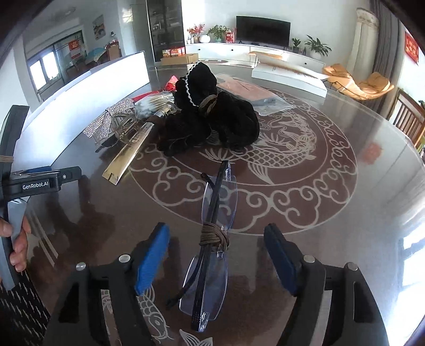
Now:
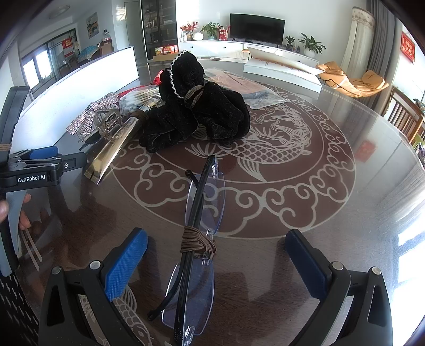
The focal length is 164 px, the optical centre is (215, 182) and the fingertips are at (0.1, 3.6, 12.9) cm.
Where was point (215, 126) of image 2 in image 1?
[228, 133]
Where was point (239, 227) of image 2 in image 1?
[249, 224]
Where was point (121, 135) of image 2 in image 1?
[138, 139]
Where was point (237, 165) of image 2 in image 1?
[247, 169]
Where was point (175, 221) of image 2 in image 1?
[192, 219]
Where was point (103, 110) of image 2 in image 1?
[119, 115]
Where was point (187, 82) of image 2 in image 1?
[201, 92]
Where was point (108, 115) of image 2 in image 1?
[125, 119]
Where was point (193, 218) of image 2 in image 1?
[210, 215]
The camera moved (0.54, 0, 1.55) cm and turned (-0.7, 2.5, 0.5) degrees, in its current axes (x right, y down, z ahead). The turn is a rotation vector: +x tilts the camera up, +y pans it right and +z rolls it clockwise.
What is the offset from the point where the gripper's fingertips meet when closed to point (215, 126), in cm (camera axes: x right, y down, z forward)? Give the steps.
In image 1: (228, 133)
Lens distortion: small
Corrected for the turn = (228, 133) rotated by (0.7, -2.5, -0.5) degrees = (220, 131)
Shift in x = 220 - 215 = 5 px, too small to triangulate
Depth ~ 14.1 cm
Right of the camera ~ 0.0 cm
Down from the camera ~ -5.0 cm
From the fingertips = (right, down, depth) - fingertips = (0.0, -5.0, 14.1) - (0.1, 3.6, 12.9) = (-0.1, -8.6, 1.2) cm
Between the fingers? no
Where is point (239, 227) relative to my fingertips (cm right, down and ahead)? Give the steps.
In image 1: (249, 224)
Lens distortion: small
Corrected for the turn = (249, 224) rotated by (0.7, -2.5, -0.5) degrees = (242, 221)
Shift in y = 221 - 227 = -6 px, too small to triangulate
Depth ~ 11.9 cm
Right of the camera = (x - centre x) * depth / focal length = (239 - 215) * 11.9 / 164 = 1.7 cm
Down from the camera = (y - centre y) * depth / focal length = (227 - 182) * 11.9 / 164 = 3.3 cm
From the fingertips = (right, down, depth) - fingertips = (1.7, 3.3, 11.9) - (0.1, 3.6, 12.9) = (1.6, -0.3, -1.0) cm
Between the fingers? yes
